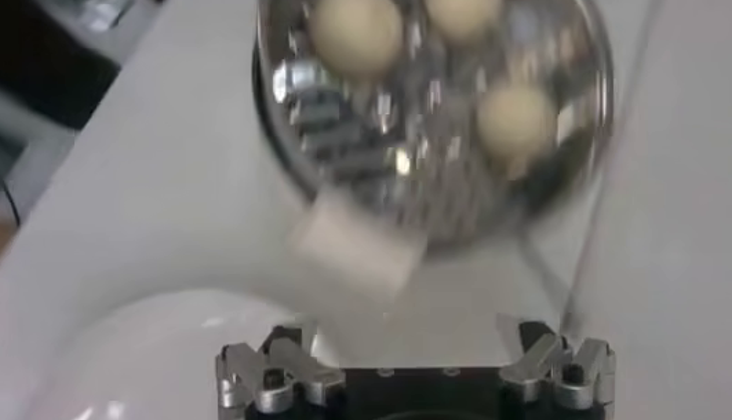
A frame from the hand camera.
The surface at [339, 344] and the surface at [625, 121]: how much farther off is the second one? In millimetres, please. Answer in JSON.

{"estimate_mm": 150}

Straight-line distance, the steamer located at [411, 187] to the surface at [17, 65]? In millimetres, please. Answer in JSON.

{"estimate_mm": 817}

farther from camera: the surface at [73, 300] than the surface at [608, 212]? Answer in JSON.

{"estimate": false}

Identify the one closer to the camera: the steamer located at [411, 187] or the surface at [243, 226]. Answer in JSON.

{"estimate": "steamer located at [411, 187]"}

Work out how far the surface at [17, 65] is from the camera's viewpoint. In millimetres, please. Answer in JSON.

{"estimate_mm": 828}

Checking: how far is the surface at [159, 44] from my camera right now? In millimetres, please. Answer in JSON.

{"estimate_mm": 513}

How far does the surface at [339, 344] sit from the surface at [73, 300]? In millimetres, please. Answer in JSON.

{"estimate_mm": 264}

